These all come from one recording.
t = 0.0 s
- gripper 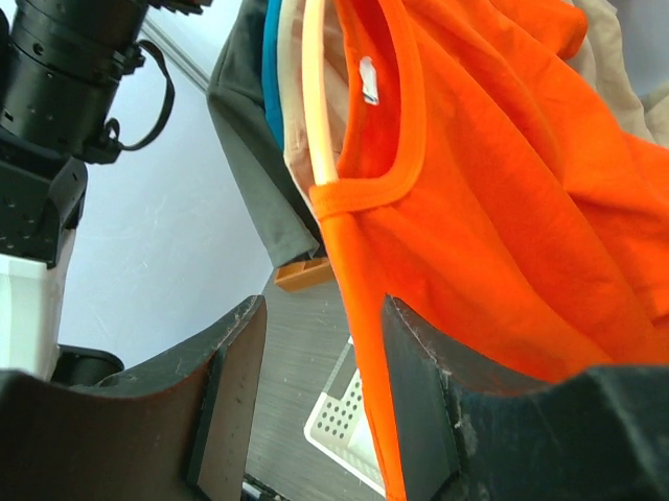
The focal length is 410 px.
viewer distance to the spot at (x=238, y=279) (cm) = 103
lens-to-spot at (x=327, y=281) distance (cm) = 86
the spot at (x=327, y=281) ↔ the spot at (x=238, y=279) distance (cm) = 28
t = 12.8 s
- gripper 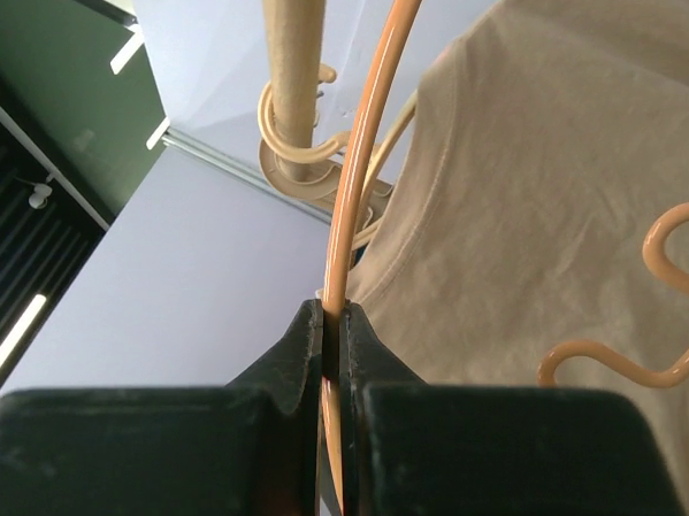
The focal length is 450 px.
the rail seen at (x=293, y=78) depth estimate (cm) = 24
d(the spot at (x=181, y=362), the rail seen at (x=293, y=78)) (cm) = 80
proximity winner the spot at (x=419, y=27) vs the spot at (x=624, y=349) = spot at (x=624, y=349)
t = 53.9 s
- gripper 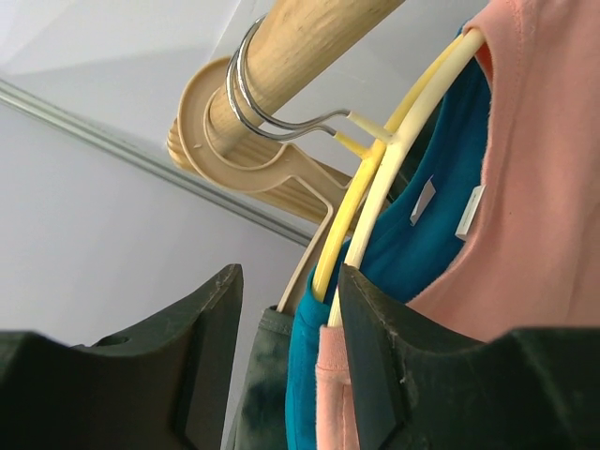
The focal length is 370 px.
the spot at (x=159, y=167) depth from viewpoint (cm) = 80
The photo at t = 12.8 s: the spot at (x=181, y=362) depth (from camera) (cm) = 91
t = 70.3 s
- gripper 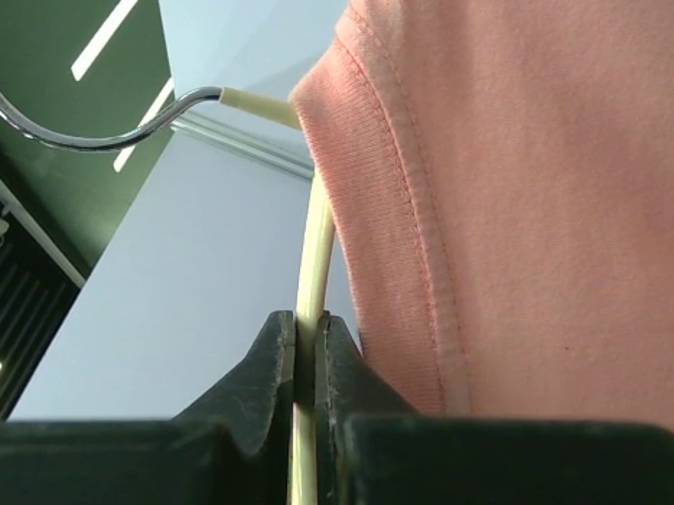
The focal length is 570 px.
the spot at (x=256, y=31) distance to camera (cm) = 78
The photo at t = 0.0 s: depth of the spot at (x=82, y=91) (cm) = 23
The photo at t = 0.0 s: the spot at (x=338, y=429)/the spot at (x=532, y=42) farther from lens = spot at (x=338, y=429)
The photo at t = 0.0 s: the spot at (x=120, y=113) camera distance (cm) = 86
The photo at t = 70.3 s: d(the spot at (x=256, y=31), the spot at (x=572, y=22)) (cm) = 69
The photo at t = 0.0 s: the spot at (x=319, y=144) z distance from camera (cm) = 18
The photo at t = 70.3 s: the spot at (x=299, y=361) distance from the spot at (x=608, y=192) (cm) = 10
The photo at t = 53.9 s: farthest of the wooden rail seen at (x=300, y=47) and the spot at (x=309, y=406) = spot at (x=309, y=406)
